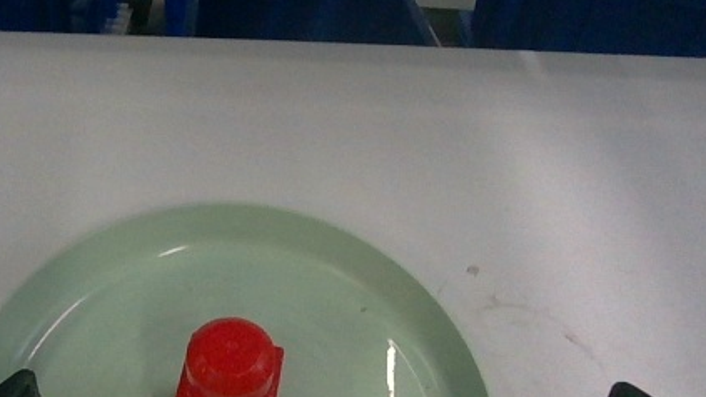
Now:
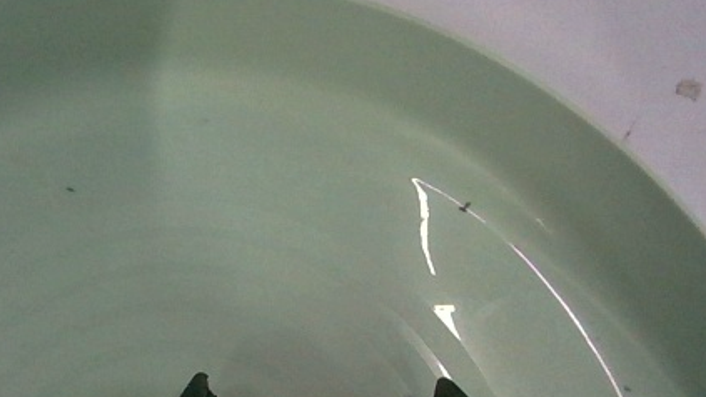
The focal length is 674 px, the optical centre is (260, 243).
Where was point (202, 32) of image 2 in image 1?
[249, 231]
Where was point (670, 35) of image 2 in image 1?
[468, 245]
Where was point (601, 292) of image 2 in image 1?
[418, 351]
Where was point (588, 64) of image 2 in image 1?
[426, 256]
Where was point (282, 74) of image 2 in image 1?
[283, 251]
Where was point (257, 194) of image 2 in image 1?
[269, 301]
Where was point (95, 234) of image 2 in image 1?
[198, 313]
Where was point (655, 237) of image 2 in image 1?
[437, 326]
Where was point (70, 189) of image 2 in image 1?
[187, 294]
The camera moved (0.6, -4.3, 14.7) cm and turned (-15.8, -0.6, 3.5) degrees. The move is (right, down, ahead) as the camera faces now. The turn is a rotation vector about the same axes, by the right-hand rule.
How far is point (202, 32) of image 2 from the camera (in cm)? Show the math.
Match in image 1: (249, 231)
Lens distortion: small
Corrected for the turn = (249, 231) rotated by (15.8, 0.6, -3.5) degrees = (249, 40)
Shift in x = 249 - 202 = 47 px
Pixels from centre = 249 - 260 = -11 px
Depth = (focal length × move right - pixels from centre × move ahead) / shift = (674 × 0.6 - (-11) × 14.7) / 47 = (404.4 - (-161.7)) / 47 = 566.1 / 47 = 12.0 cm
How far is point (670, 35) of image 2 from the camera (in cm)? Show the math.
Match in image 1: (468, 245)
Lens distortion: small
Corrected for the turn = (468, 245) rotated by (15.8, 0.6, -3.5) degrees = (478, 40)
Shift in x = 478 - 670 = -192 px
Pixels from centre = 478 - 260 = 218 px
Depth = (focal length × move right - pixels from centre × move ahead) / shift = (674 × 0.6 - 218 × 14.7) / (-192) = (404.4 - 3204.6) / (-192) = -2800.2 / (-192) = 14.6 cm
